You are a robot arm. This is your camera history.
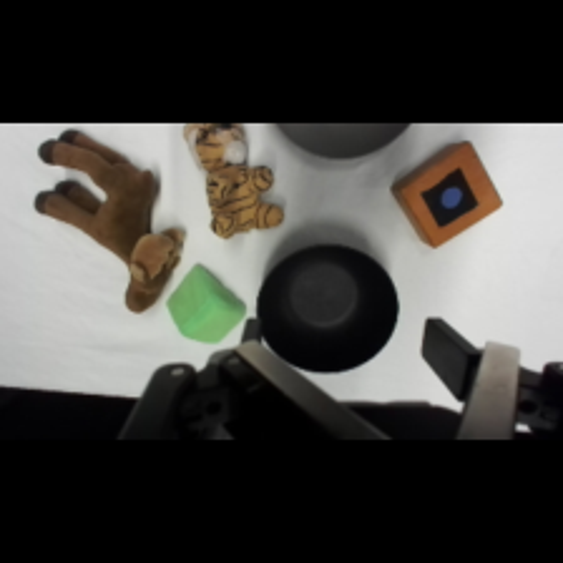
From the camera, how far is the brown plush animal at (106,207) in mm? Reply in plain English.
It's roughly 365 millimeters from the lens.
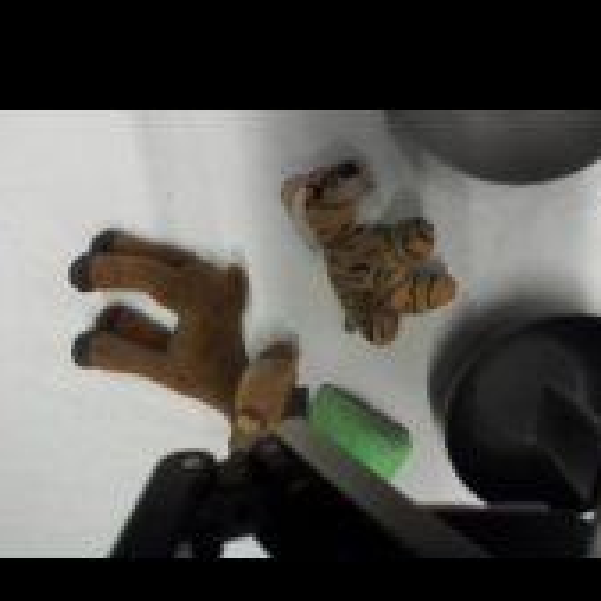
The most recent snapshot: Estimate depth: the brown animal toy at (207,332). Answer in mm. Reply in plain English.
Approximately 335 millimeters.
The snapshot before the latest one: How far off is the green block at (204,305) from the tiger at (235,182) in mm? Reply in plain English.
I get 164 millimeters.
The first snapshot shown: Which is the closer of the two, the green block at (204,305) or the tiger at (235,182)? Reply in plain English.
Pretty sure it's the tiger.
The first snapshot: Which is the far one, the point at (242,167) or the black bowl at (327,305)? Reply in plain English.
Probably the black bowl at (327,305).
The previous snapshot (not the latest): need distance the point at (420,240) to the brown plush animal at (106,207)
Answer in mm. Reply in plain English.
About 401 millimeters, straight-line.
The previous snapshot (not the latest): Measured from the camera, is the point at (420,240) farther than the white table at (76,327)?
No.
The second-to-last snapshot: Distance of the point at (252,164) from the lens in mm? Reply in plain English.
I'd say 389 millimeters.
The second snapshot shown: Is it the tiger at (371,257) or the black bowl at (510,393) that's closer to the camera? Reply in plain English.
The tiger is closer.
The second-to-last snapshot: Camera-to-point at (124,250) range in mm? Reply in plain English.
380 millimeters, roughly.
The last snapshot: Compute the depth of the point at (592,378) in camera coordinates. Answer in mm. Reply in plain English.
It's 354 millimeters away.
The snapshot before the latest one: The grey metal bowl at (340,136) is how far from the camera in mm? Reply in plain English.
About 364 millimeters.
